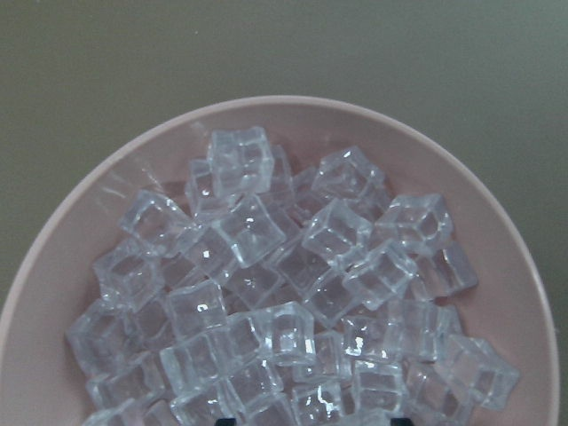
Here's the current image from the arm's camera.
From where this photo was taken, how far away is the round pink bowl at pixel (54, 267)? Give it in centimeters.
15.0 cm
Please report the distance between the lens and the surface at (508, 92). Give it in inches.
11.1 in
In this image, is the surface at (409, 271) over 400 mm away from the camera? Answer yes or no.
no
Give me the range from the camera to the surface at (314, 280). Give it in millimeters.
195 mm
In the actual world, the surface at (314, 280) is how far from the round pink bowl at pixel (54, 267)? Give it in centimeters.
10.8 cm
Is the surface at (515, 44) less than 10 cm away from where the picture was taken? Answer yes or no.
no
